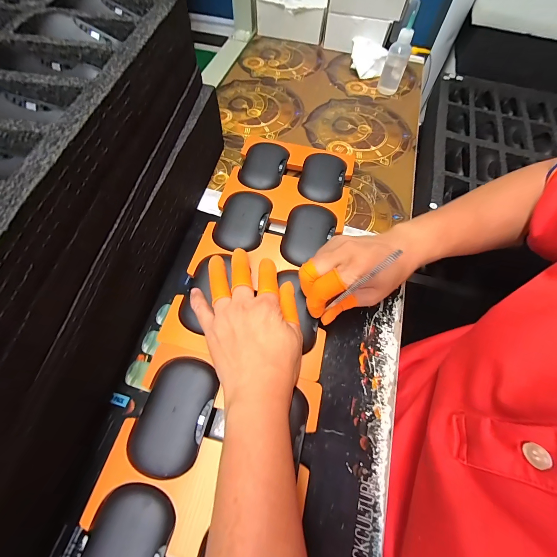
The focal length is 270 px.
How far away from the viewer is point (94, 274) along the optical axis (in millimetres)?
190

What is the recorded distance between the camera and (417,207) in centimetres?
39.9

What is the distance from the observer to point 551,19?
1.571 feet

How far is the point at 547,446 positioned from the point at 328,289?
0.496ft

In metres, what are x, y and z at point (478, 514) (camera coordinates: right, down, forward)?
(0.109, 0.129, 0.147)

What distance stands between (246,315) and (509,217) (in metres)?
0.284

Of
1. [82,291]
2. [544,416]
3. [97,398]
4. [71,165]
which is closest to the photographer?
[544,416]

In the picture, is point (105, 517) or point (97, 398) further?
point (97, 398)

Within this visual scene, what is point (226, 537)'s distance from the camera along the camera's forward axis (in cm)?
14.9

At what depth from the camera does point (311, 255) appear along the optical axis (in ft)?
0.968

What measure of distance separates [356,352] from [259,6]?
0.656 meters

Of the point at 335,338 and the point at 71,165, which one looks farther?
the point at 335,338

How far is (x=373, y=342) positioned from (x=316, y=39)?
0.607 meters

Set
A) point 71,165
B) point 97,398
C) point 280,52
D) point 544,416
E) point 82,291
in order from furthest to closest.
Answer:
point 280,52
point 97,398
point 82,291
point 71,165
point 544,416

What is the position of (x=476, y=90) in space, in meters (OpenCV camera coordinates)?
(0.403, -0.384, 0.548)

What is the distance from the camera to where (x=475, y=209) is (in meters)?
0.283

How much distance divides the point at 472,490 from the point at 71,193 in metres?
0.293

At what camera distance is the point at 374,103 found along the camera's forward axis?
460 millimetres

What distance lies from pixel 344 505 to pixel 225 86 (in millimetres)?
594

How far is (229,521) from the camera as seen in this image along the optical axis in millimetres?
152

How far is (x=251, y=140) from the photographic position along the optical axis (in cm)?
38.0

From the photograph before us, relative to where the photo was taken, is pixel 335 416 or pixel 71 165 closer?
pixel 71 165

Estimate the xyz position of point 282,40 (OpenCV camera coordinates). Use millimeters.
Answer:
(9, -484, 546)
